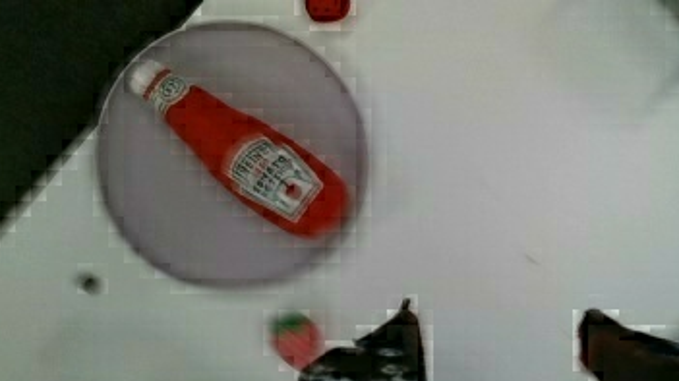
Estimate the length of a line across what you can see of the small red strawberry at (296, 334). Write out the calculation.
Real span ≈ 4.4 cm
Edge pixels: (278, 353), (311, 320)
Span in the image = sqrt((311 - 278)^2 + (353 - 320)^2) = 47 px
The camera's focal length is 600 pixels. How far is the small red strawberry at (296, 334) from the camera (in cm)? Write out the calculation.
Depth = focal length * real span / span in the image = 600 * 4.4 / 47 = 56.2 cm
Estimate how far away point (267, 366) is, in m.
0.581
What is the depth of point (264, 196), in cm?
53.6
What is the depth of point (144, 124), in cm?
56.8
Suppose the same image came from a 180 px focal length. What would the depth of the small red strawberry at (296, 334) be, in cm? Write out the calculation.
Depth = focal length * real span / span in the image = 180 * 4.4 / 47 = 16.9 cm
